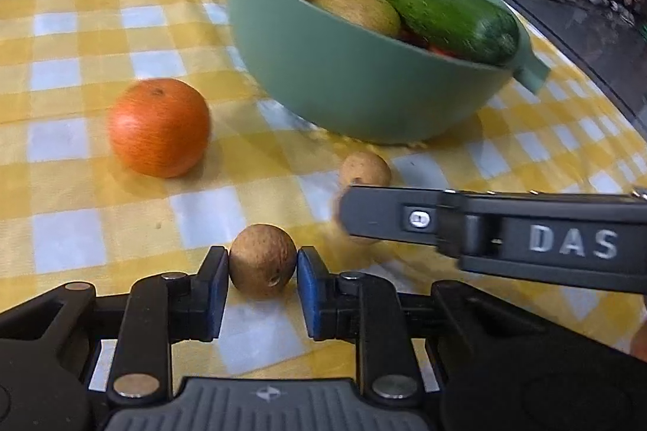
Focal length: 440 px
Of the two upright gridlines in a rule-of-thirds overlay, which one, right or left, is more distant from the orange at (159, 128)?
right

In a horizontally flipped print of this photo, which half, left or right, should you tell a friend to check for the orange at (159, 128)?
right

